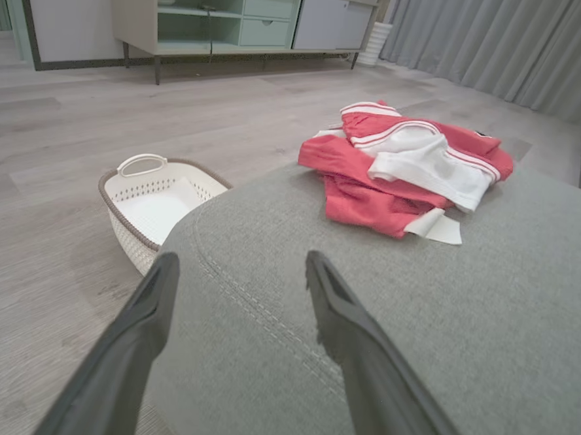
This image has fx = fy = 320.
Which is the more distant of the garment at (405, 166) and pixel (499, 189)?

pixel (499, 189)

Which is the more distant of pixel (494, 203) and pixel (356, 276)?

pixel (494, 203)

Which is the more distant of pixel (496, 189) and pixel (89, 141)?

pixel (89, 141)

